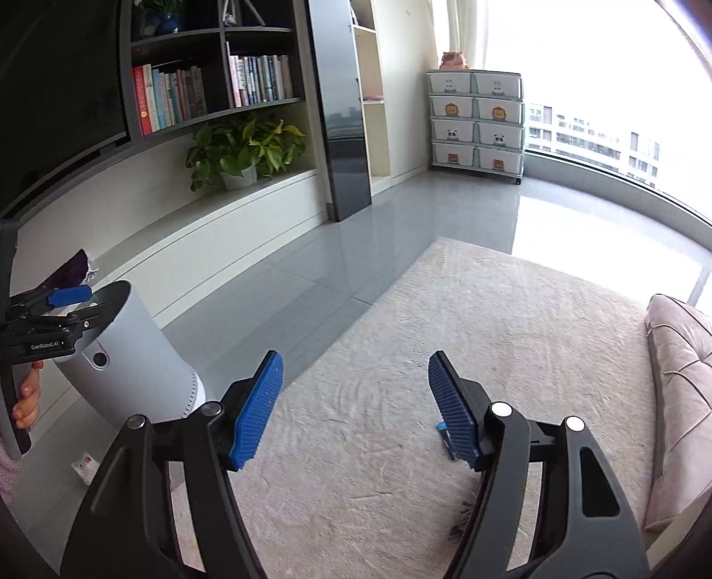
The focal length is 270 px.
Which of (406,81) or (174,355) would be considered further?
(406,81)

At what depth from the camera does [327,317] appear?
68.4cm

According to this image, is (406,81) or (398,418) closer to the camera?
(398,418)

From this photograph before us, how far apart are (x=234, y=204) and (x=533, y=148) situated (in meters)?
2.231

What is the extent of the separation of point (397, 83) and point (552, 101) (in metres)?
1.390

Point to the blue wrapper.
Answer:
[443, 426]

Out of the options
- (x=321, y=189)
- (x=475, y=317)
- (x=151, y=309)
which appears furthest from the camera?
(x=321, y=189)

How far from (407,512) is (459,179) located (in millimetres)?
1771

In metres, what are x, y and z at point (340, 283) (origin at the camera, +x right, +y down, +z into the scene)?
(-0.042, -0.013, 0.801)

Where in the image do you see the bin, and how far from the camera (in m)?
(129,356), 0.315 m

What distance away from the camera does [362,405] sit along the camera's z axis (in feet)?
1.533

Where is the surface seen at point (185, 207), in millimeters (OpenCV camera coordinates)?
(-679, -320, 919)

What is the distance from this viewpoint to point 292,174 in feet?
3.331

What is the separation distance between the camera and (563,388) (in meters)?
0.404

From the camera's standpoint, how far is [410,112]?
146.2 cm

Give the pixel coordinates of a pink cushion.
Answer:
(681, 379)

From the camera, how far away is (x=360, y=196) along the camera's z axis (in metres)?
1.242

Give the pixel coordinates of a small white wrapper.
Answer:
(85,463)

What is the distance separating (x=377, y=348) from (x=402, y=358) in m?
0.062

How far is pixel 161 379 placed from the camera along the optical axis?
378mm

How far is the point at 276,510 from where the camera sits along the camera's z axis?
309mm
